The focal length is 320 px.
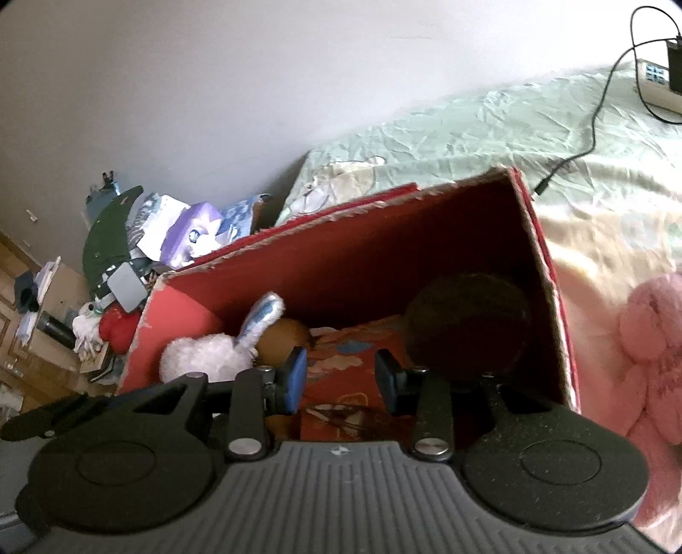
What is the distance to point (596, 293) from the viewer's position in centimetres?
18.6

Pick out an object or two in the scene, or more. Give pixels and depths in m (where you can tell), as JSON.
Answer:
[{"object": "pink plush toy", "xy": [648, 358]}, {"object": "wrinkled pale-green bed sheet", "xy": [469, 132], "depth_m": 0.374}]

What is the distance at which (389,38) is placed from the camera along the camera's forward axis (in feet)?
1.248

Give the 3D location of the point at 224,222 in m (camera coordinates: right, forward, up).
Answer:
(-0.237, 0.606, 0.109)

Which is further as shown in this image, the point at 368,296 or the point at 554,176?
the point at 554,176

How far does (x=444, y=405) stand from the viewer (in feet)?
0.236

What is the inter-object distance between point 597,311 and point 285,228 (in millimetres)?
233

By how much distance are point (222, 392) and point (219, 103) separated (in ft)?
1.999

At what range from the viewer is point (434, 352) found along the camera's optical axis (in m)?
0.186

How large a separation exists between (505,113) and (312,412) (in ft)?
1.417

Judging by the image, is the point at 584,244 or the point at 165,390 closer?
the point at 165,390

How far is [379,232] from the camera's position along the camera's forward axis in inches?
7.17

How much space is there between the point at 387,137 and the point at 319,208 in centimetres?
16.4

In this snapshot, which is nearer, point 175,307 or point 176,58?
point 175,307

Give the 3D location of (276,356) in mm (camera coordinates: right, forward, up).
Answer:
(-53, 250, -65)

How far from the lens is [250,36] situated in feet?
1.316

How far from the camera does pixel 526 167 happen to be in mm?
286

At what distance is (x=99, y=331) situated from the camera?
59.0 cm
